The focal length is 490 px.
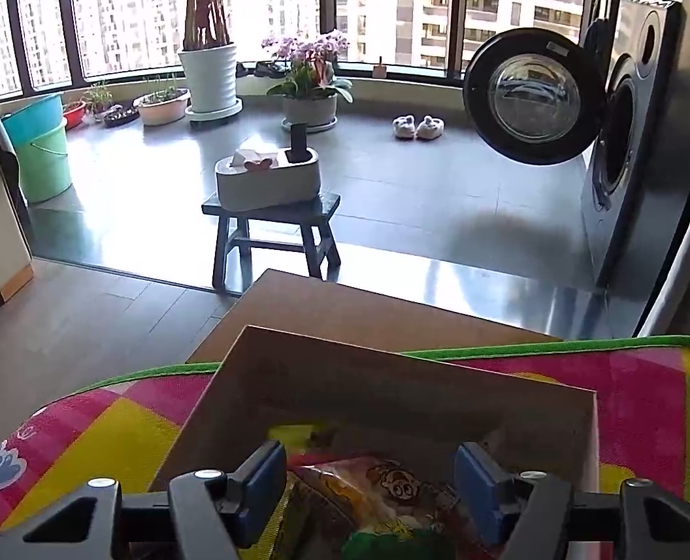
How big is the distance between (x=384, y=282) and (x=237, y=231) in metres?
0.428

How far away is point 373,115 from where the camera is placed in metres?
2.480

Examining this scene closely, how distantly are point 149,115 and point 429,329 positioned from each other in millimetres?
2670

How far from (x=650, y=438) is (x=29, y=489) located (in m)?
0.424

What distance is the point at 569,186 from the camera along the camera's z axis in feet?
5.988

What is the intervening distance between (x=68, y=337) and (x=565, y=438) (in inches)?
49.16

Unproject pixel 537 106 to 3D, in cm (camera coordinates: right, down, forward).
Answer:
(67.0, -63.4, 156.6)

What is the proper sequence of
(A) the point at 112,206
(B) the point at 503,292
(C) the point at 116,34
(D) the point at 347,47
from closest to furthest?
(B) the point at 503,292
(A) the point at 112,206
(D) the point at 347,47
(C) the point at 116,34

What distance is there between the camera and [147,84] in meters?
2.868

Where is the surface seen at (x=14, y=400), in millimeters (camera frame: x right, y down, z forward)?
(-805, 262, 952)

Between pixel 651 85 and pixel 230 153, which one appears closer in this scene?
pixel 651 85

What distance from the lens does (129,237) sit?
5.072 ft

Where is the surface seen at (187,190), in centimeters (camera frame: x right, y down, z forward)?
(-60.7, -35.7, 180.4)

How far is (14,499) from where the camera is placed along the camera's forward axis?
0.246 meters

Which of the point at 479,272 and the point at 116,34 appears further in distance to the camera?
the point at 116,34

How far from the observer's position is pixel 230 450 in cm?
25.0

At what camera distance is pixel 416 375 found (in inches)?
9.95

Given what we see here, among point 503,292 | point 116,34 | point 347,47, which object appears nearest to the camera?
point 503,292

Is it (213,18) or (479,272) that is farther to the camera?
(213,18)

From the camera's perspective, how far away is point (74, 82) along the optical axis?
3043 millimetres

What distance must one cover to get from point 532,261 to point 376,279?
49.7 cm

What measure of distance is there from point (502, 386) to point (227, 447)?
15.1cm

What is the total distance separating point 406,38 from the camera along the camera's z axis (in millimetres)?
2345
